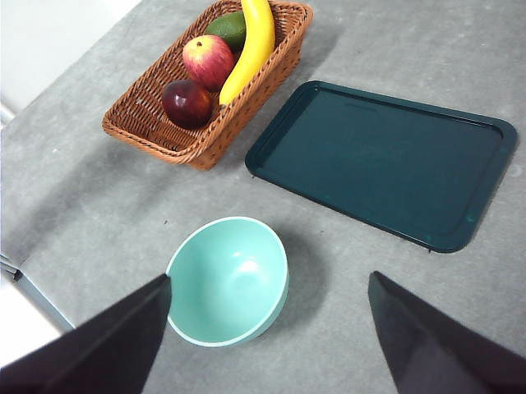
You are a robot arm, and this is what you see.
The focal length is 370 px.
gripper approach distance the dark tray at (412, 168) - 27.0 centimeters
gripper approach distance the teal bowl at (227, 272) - 22.6 centimeters
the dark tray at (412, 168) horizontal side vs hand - right
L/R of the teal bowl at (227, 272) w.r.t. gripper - left
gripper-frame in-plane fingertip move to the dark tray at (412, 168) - 14.9 centimeters right / 4.2 centimeters down
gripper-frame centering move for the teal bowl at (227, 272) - 4.4 centimeters left / 14.2 centimeters down
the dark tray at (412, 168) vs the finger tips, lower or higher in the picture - higher
